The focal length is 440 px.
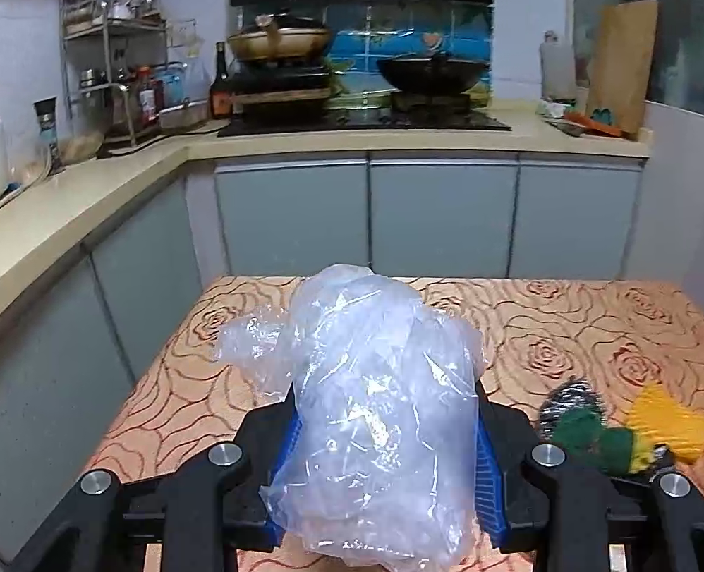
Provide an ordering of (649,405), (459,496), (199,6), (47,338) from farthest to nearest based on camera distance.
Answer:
(199,6), (47,338), (649,405), (459,496)

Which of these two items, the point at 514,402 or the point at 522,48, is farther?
the point at 522,48

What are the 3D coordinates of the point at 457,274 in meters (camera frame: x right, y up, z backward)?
(0.273, 0.030, -1.106)

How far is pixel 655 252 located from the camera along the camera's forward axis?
94.6cm

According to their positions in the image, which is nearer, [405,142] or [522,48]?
[405,142]

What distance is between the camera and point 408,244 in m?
1.064

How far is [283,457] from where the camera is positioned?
0.084 metres

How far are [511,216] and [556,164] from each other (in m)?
0.179

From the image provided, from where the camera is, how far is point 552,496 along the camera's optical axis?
64 millimetres

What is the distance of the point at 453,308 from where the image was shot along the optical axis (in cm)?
49.1

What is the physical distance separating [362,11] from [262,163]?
2.422 feet

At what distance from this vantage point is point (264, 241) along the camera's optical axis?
105.9cm

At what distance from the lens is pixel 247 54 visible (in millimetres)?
1023

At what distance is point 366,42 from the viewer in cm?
131.1

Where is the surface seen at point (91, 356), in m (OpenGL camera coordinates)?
(-0.398, -0.110, -0.572)

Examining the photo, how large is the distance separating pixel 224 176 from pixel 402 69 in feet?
1.751

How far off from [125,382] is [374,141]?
0.720m

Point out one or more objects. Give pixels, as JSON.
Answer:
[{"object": "crumpled clear plastic bag", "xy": [376, 406]}]
